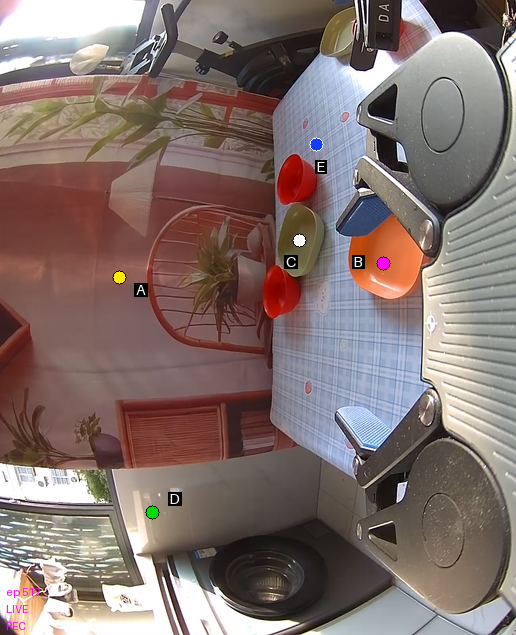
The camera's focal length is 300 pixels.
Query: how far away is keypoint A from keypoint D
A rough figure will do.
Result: About 96cm
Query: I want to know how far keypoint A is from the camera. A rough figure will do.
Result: About 66cm
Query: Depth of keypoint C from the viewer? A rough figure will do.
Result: About 61cm
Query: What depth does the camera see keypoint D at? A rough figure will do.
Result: About 98cm
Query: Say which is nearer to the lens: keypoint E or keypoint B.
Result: Keypoint B
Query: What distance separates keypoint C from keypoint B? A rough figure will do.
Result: About 25cm
